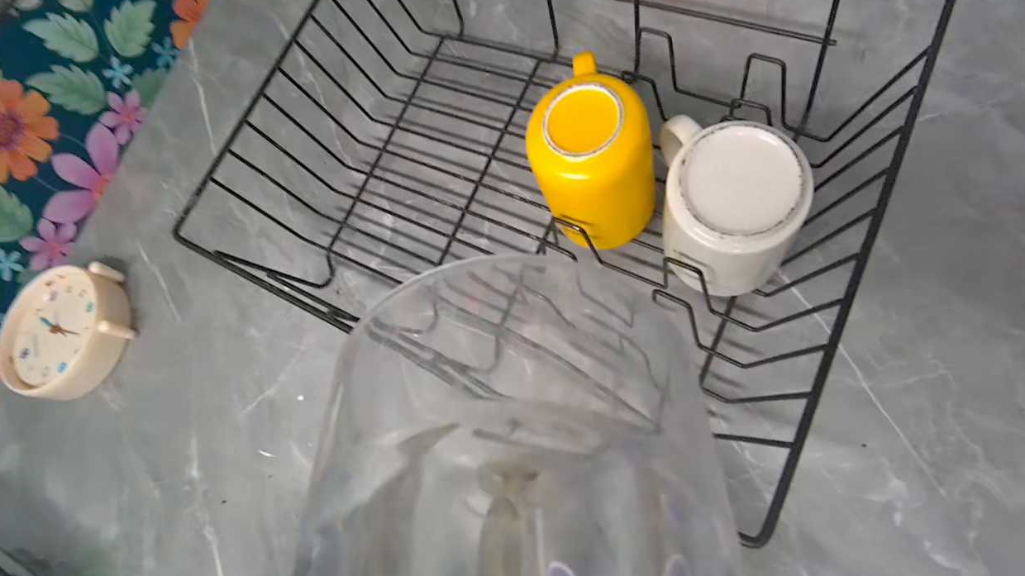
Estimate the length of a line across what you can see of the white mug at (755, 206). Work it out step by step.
Actual size ≈ 8.0 cm
Opposite edges: (665, 206), (809, 206)
Size in pixels = 809 − 665 = 144 px
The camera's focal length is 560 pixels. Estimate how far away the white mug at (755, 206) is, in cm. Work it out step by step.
Depth = focal length × actual size ÷ size in pixels = 560 × 8.0 ÷ 144 = 31.1 cm
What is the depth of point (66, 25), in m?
0.640
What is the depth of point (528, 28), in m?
0.550
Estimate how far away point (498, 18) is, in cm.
56.4
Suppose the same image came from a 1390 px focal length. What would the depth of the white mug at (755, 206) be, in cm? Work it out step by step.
Depth = focal length × actual size ÷ size in pixels = 1390 × 8.0 ÷ 144 = 77.2 cm
